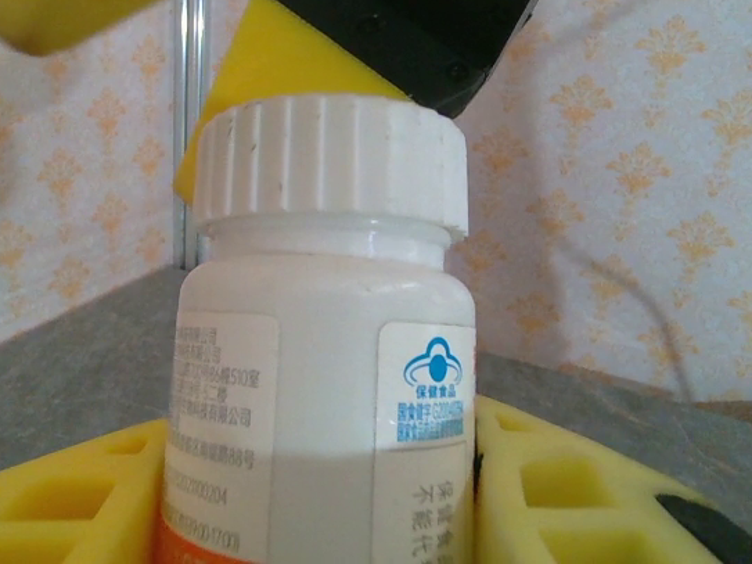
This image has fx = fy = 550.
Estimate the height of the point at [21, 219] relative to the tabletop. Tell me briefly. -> It's 5 in up.
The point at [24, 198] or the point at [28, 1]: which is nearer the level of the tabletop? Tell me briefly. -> It's the point at [24, 198].
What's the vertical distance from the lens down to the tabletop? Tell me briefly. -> It's 12 in up.
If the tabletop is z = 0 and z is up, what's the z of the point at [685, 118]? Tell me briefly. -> It's 11 in up.
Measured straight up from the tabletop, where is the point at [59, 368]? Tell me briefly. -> It's 0 in up.
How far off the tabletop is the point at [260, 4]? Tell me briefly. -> It's 12 in up.
